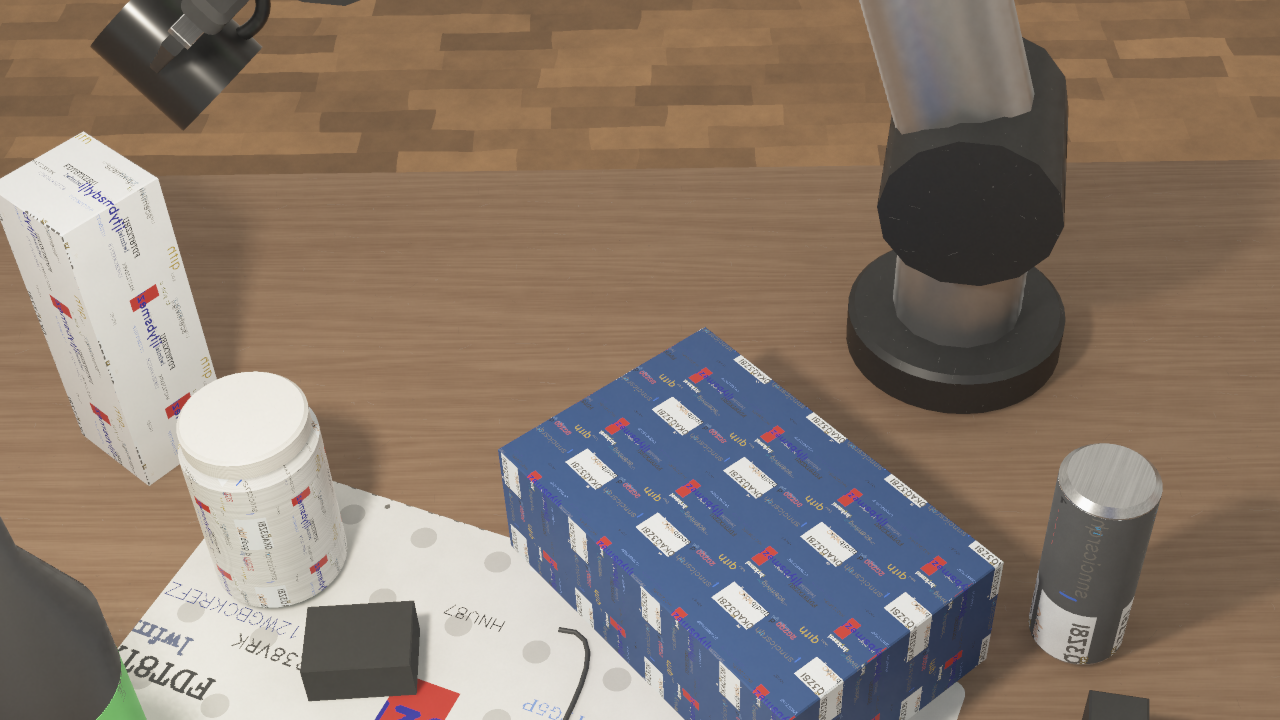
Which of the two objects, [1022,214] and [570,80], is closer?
[1022,214]

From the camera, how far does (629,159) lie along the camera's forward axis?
8.738 ft

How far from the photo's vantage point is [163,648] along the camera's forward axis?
990 millimetres

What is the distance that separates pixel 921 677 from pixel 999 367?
0.814ft

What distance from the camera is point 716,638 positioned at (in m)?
0.87

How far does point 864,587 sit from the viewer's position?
35.18 inches

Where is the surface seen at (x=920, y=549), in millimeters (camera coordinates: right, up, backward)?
(150, -102, -911)

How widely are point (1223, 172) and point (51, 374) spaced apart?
860 mm

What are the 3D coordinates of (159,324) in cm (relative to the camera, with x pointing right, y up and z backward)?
(-29.0, 2.1, -102.5)

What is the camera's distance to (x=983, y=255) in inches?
40.11

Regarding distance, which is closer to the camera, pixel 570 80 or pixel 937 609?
pixel 937 609

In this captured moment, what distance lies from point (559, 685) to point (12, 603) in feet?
1.09

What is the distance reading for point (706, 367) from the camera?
1016 mm

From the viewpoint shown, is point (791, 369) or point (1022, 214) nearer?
point (1022, 214)

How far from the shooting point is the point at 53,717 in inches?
29.74

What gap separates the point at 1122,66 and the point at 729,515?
208.8 centimetres

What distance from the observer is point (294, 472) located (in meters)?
0.94

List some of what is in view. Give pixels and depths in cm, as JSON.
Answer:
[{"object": "box", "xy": [360, 651], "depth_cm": 94.8}, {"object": "jar", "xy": [261, 488], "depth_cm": 93.1}]
